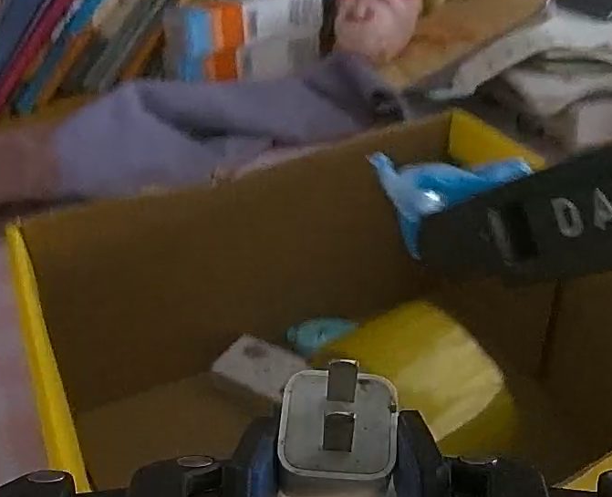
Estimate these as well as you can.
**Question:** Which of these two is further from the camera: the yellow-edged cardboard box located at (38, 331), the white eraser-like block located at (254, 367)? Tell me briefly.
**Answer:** The white eraser-like block.

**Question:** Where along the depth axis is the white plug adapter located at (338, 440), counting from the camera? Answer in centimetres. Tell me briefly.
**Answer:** Approximately 12.6 cm.

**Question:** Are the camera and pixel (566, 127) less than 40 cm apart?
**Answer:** Nope.

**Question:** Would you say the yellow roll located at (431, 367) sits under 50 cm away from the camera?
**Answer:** Yep.

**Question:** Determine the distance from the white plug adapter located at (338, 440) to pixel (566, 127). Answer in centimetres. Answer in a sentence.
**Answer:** It's about 49.7 cm.

